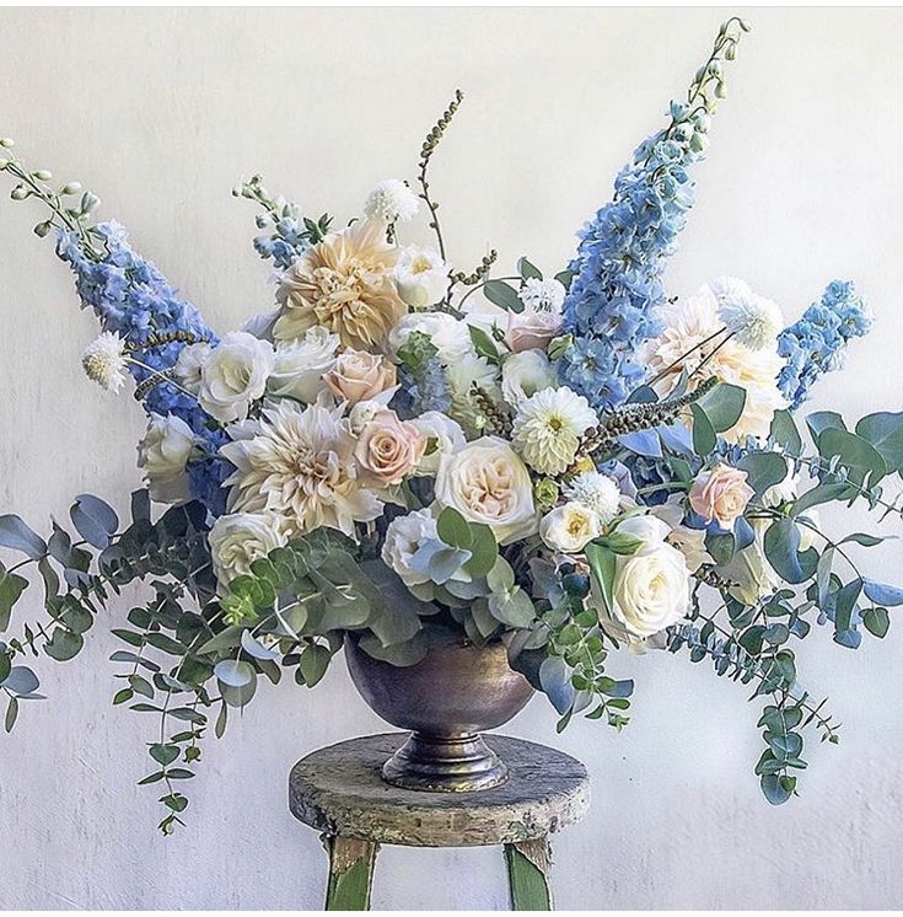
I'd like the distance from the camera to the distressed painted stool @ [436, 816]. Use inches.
75.9 in

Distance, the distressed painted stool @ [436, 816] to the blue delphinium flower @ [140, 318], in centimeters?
57.3 cm

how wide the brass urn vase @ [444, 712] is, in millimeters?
177 mm

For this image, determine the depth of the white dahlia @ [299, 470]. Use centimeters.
184.6 cm

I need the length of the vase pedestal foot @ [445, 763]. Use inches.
4.9 in

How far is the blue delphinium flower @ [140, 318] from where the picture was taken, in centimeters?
196.2 cm

